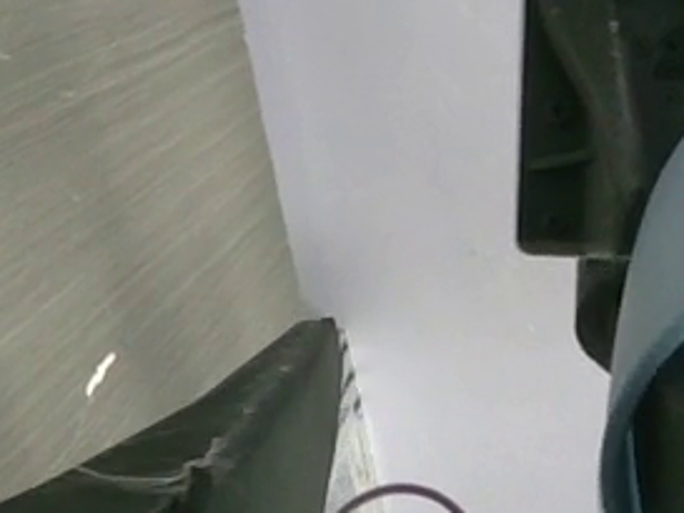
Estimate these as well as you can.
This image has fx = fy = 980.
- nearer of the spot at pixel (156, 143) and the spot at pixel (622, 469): spot at pixel (622, 469)
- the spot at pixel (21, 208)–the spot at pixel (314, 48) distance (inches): 14.6
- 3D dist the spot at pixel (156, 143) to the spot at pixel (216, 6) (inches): 5.5
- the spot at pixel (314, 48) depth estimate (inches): 31.5
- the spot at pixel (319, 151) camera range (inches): 33.0
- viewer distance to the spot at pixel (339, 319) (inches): 35.5
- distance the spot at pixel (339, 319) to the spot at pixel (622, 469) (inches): 30.5
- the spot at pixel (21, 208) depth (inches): 19.0
